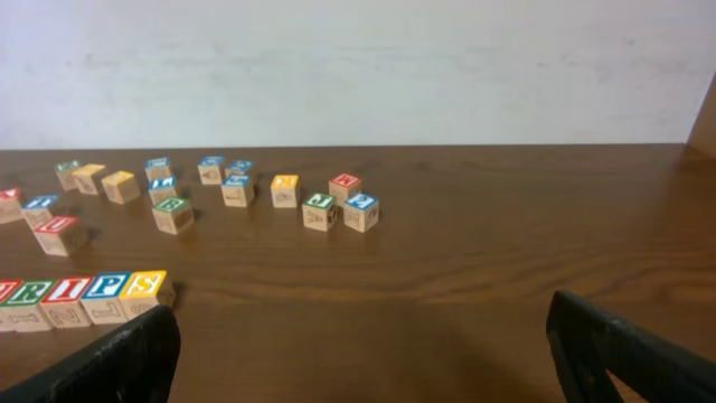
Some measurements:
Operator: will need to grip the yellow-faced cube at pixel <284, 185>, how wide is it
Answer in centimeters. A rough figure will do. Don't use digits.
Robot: Three centimetres.
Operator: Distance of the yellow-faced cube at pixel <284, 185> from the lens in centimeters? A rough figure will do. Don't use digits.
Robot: Forty-four centimetres.
